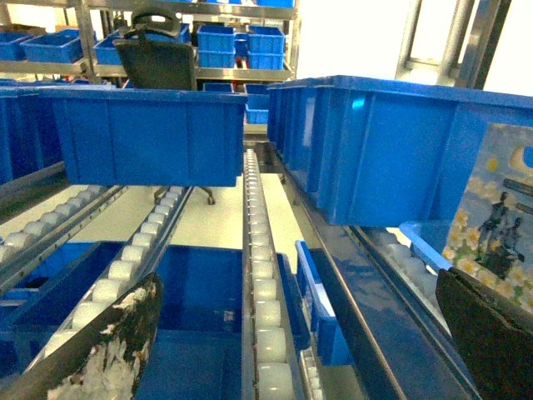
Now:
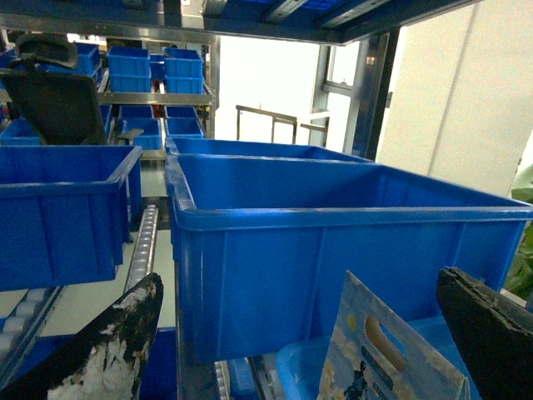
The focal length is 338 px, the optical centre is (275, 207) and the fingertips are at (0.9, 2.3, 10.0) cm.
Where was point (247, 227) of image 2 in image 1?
[393, 91]
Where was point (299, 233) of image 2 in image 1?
[434, 108]
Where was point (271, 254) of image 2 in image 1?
[408, 125]
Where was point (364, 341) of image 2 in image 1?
[508, 173]
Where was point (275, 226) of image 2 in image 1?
[417, 94]
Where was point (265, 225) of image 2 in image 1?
[409, 92]
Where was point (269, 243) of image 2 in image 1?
[407, 113]
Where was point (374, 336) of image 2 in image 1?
[520, 162]
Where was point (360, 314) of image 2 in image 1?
[503, 152]
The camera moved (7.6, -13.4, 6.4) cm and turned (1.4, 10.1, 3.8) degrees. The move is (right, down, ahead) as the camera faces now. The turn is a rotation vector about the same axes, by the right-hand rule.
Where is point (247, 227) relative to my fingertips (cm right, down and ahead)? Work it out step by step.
In image 1: (393, 91)
Lens distortion: small
Without the rotation = (393, 91) rotated by (-1.4, -10.1, -3.8) degrees = (322, 100)
Shift in y = 100 - 227 = -127 px
Pixels from centre = 100 - 207 = -107 px
Depth = (focal length * move down - pixels from centre * move ahead) / shift = (338 * (-13.4) - (-107) * 6.4) / (-127) = (-4529.2 - (-684.8)) / (-127) = -3844.4 / (-127) = 30.3 cm
Right of the camera = (x - centre x) * depth / focal length = (247 - 275) * 30.3 / 338 = -2.5 cm
Down from the camera = (y - centre y) * depth / focal length = (227 - 207) * 30.3 / 338 = 1.8 cm
From the fingertips = (right, down, depth) - fingertips = (-2.5, 1.8, 30.3) - (0.9, 2.3, 10.0) = (-3.4, -0.5, 20.3) cm
Would closing now pinch that exact spot? no
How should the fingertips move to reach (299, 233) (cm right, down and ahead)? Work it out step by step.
In image 1: (434, 108)
Lens distortion: small
Without the rotation = (434, 108) rotated by (-1.4, -10.1, -3.8) degrees = (359, 115)
Shift in y = 115 - 233 = -118 px
Pixels from centre = 115 - 207 = -92 px
Depth = (focal length * move down - pixels from centre * move ahead) / shift = (338 * (-13.4) - (-92) * 6.4) / (-118) = (-4529.2 - (-588.8)) / (-118) = -3940.4 / (-118) = 33.4 cm
Right of the camera = (x - centre x) * depth / focal length = (299 - 275) * 33.4 / 338 = 2.4 cm
Down from the camera = (y - centre y) * depth / focal length = (233 - 207) * 33.4 / 338 = 2.6 cm
From the fingertips = (right, down, depth) - fingertips = (2.4, 2.6, 33.4) - (0.9, 2.3, 10.0) = (1.5, 0.3, 23.4) cm
Would closing now pinch that exact spot? no
